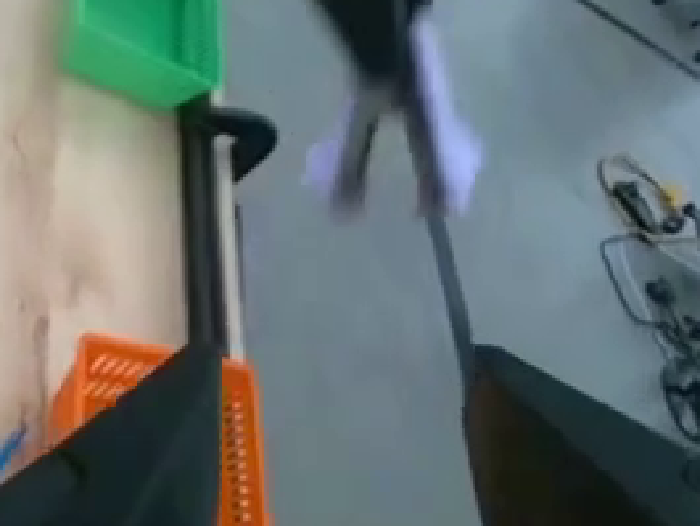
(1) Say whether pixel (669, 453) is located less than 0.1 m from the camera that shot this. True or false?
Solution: True.
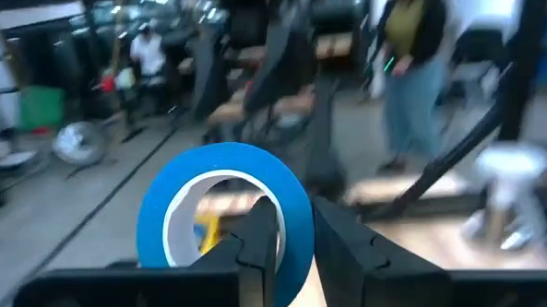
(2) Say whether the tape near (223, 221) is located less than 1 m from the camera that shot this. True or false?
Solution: True.
